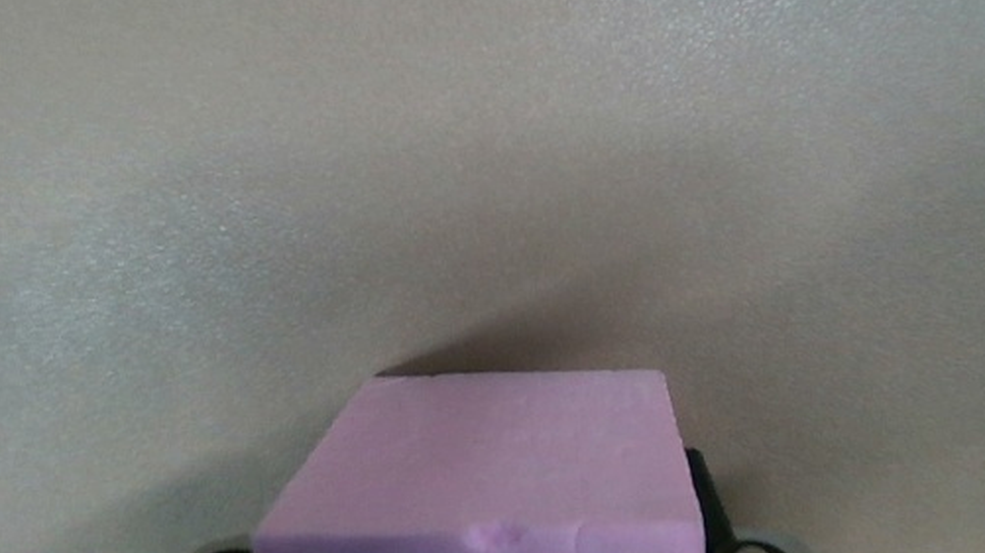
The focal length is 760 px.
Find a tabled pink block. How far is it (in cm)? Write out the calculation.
Position in the image: (476, 520)
Endpoints: (264, 519), (700, 519)
Size in pixels = 700 - 264 = 436 px
True size: about 6.2 cm
Depth = focal length * true size / size in pixels = 760 * 6.2 / 436 = 10.8 cm
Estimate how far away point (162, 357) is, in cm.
16.1
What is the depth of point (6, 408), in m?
0.164
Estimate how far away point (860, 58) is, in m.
0.150
